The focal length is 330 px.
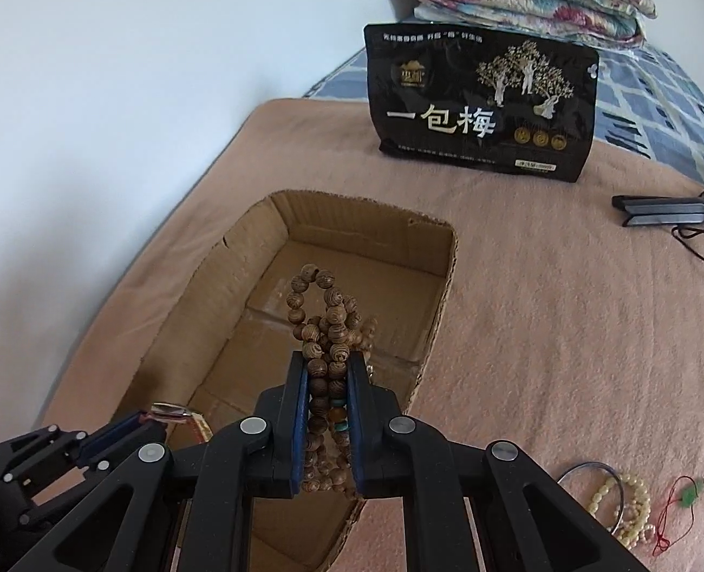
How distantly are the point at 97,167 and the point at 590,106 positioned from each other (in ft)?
1.704

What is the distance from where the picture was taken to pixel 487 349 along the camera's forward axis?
0.224 meters

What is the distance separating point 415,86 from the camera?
279mm

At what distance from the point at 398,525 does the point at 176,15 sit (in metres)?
0.565

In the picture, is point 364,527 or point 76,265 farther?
point 76,265

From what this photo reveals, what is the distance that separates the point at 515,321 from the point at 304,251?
0.188 m

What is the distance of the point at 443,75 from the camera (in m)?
0.262

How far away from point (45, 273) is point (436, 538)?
41.3 cm

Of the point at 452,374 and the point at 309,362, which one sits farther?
the point at 452,374

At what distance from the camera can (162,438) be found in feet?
0.517

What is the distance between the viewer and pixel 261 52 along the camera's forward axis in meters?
0.424

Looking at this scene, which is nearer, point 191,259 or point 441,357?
point 441,357

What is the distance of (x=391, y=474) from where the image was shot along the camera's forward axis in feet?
0.215

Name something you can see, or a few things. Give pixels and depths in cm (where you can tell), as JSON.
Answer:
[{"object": "green charm", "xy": [689, 494]}, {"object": "tan blanket", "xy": [551, 322], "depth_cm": 22.3}]

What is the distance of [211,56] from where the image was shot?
352mm

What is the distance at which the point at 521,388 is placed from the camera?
20.3 centimetres

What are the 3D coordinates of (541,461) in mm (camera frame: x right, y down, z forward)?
(127, 116, 172)

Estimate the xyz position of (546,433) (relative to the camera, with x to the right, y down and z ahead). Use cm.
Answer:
(13.2, 10.0, 18.2)
